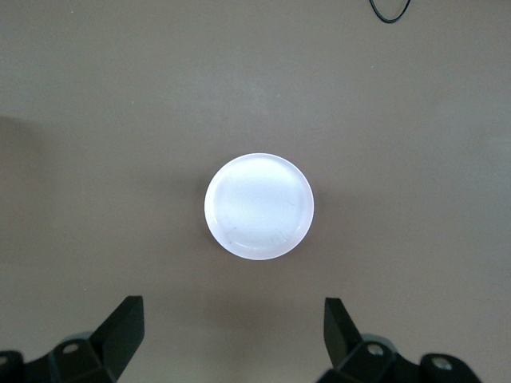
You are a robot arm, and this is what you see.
The gap between the jaw tips and the white dish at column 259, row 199 is about 37.4 cm.
